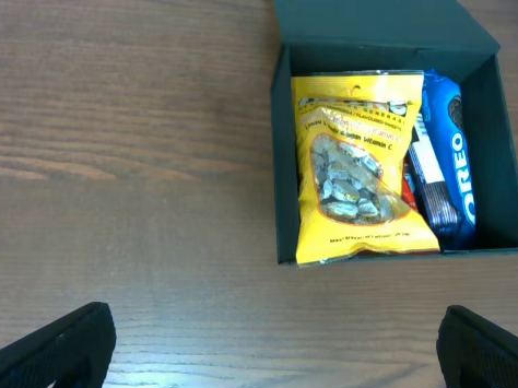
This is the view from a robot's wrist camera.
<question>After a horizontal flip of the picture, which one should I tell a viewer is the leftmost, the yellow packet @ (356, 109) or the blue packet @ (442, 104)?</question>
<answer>the blue packet</answer>
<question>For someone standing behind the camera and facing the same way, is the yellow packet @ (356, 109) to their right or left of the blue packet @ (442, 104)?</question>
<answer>left</answer>
